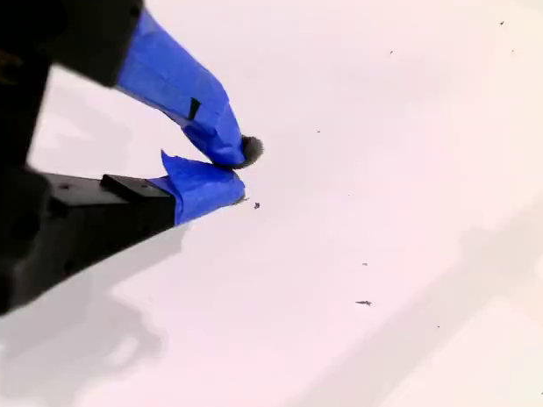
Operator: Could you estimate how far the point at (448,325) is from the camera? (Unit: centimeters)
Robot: Roughly 18.8 centimeters.
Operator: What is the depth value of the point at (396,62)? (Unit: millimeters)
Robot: The point at (396,62) sits about 204 millimeters away.
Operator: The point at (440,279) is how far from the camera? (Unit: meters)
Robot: That's 0.191 meters.
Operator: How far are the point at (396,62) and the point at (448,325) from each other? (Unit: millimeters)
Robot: Roughly 154 millimeters.
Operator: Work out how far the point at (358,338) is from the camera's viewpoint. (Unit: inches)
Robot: That's 7.2 inches.
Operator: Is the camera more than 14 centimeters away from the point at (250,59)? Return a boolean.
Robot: True
